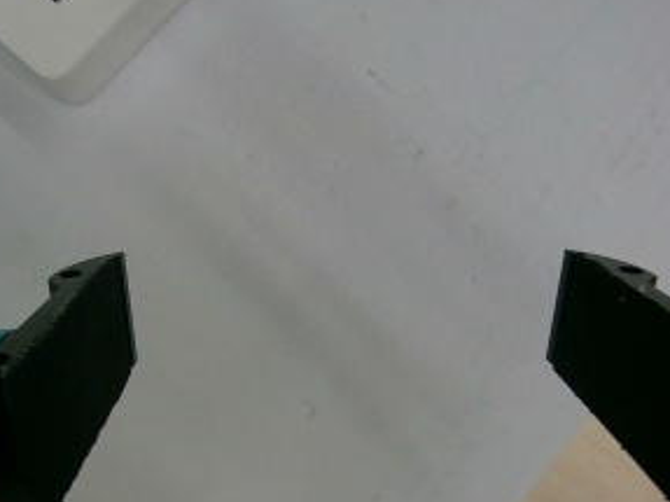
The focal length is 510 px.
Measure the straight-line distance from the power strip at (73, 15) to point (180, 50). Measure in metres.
0.05
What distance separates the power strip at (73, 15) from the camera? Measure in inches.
8
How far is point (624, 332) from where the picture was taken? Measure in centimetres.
9
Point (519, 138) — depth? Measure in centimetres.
25
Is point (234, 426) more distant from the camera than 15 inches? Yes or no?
No
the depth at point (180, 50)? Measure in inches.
9
